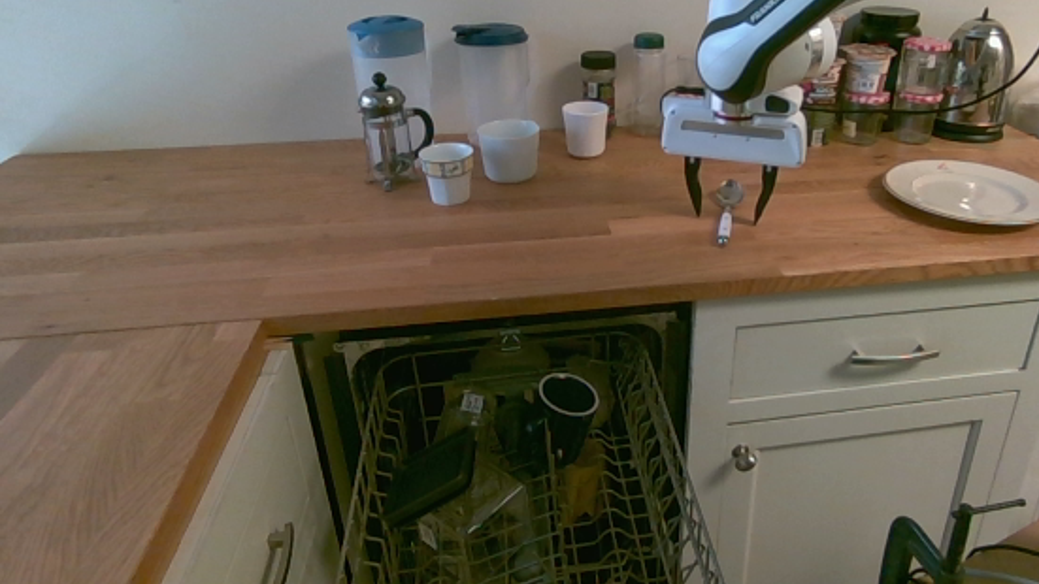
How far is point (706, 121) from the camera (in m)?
1.034
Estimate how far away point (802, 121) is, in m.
0.992
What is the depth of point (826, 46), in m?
0.881
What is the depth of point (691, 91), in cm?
103.3
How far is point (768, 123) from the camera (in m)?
0.997
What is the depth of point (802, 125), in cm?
98.7
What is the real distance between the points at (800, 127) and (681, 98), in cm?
16.6
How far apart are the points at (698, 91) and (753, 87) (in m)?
0.198
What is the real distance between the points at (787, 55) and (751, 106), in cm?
13.5
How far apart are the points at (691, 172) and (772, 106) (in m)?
0.161
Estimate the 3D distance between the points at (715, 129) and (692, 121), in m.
0.033
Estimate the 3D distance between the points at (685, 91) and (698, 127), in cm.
5.2
